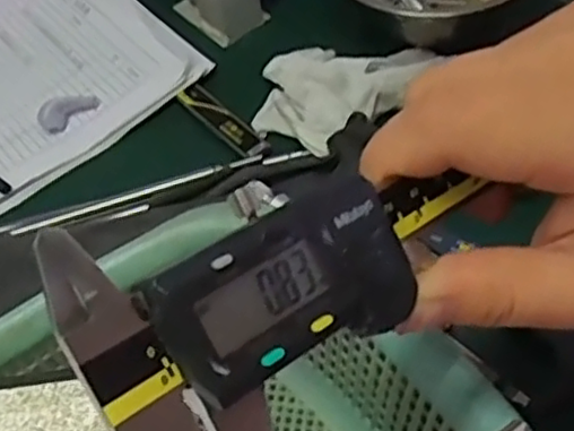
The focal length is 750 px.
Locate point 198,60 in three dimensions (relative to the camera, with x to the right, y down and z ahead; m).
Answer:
(-0.053, -0.093, 0.468)

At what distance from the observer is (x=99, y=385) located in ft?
0.445

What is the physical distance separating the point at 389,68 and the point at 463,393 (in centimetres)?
24.8

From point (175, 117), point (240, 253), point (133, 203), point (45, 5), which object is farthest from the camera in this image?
point (45, 5)

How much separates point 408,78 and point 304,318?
0.309 metres

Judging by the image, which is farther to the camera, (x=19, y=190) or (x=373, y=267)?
(x=19, y=190)

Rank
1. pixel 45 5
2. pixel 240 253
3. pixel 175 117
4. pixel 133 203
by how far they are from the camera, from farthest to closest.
pixel 45 5
pixel 175 117
pixel 133 203
pixel 240 253

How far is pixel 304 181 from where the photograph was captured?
39.2cm

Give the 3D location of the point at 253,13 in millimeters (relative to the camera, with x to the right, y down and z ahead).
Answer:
(-20, -126, 487)

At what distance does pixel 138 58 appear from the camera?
47.5 cm

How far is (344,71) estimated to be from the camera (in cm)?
43.8

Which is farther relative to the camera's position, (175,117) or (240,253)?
(175,117)

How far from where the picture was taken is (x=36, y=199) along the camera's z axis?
1.397 feet

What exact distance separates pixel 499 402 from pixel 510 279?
74 mm

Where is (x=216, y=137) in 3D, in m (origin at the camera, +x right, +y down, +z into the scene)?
(-0.040, -0.044, 0.437)

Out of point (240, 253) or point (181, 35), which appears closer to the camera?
point (240, 253)

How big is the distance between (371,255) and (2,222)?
303 mm

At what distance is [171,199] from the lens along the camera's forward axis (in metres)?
0.401

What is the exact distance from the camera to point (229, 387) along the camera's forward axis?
14.2 cm

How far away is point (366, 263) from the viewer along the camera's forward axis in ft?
0.536

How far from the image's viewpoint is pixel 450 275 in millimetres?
176

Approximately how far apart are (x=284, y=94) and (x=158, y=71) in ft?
0.267

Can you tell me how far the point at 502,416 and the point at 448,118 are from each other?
11.0cm
